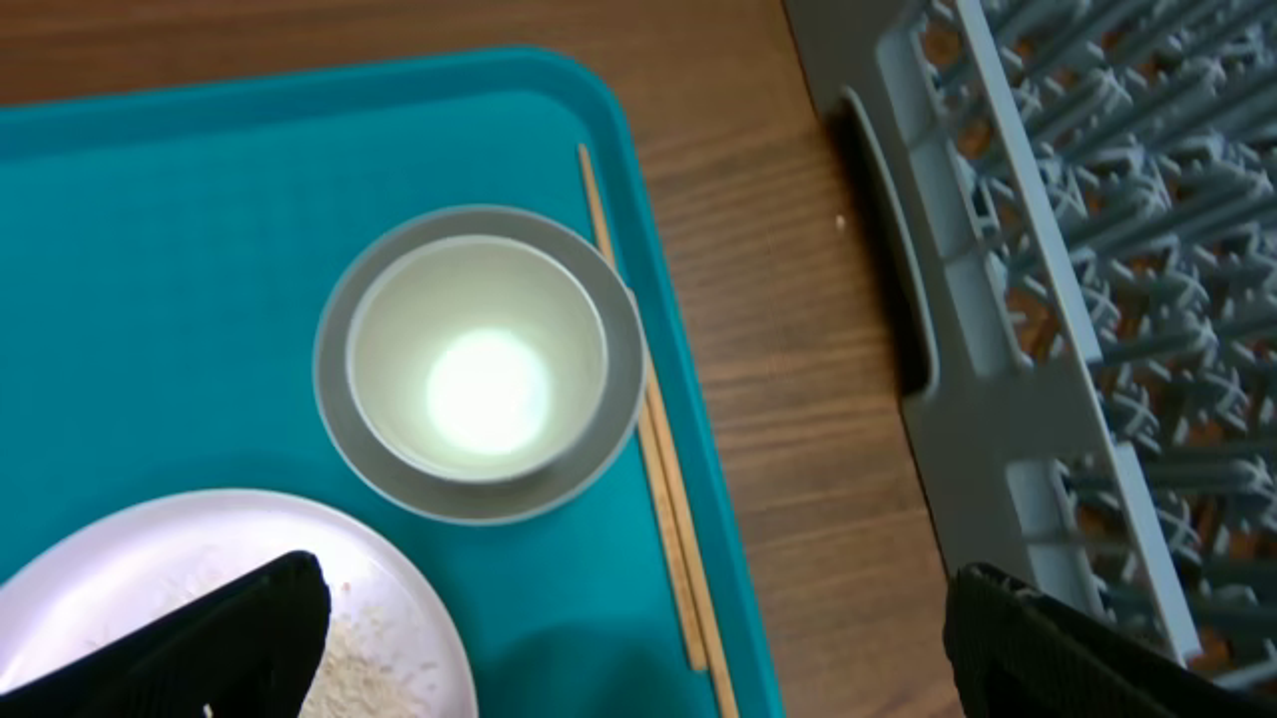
**Question:** What's the minimum gripper opening that fits around the bowl located at <609, 427>, in centimetres?
**Answer:** 11.8 cm.

**Question:** What's the range from the camera to the small white cup located at <475, 379>, in centimetres?
**Answer:** 27.5 cm.

**Question:** What's the depth to the bowl located at <609, 427>, in centimetres?
**Answer:** 24.0 cm.

**Question:** Let me know the depth of the white plate located at <390, 587>. I need it in centimetres.
**Answer:** 25.4 cm.

